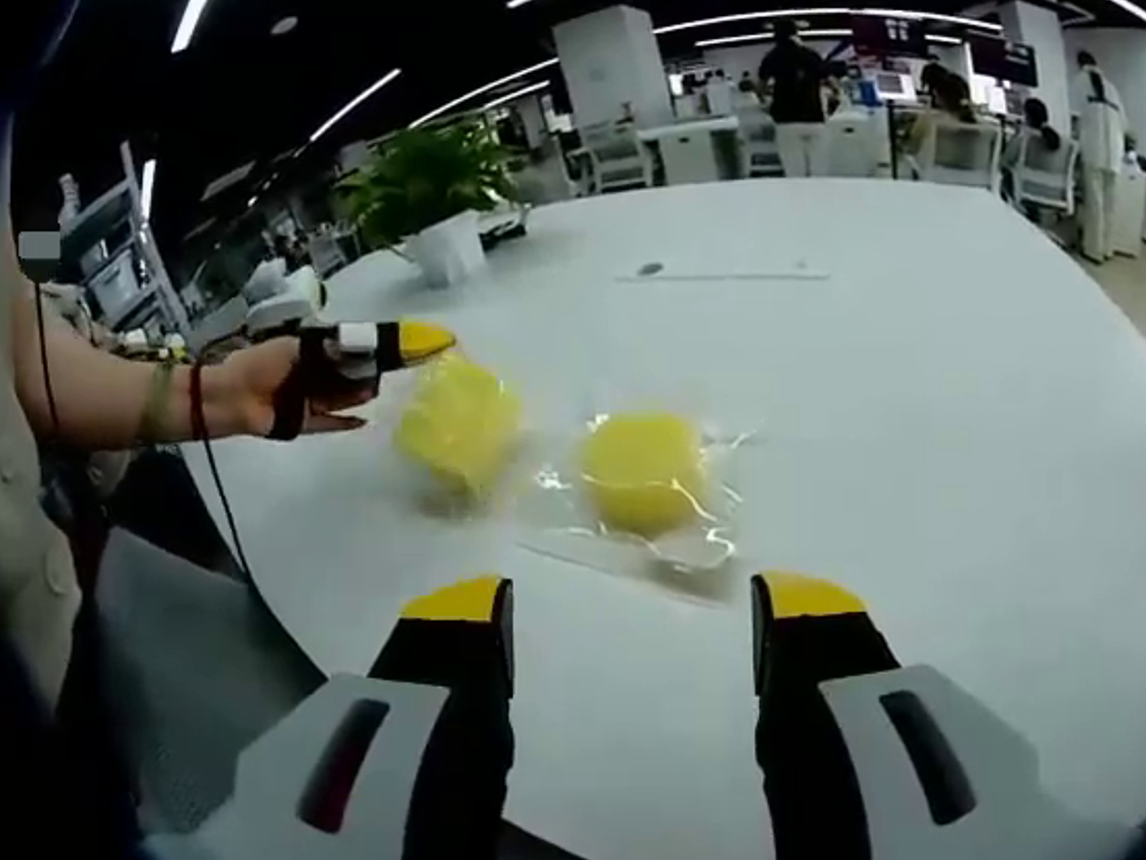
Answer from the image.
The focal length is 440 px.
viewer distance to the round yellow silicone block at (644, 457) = 26.7 cm
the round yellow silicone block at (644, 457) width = 7.4 cm
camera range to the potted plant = 67.2 cm
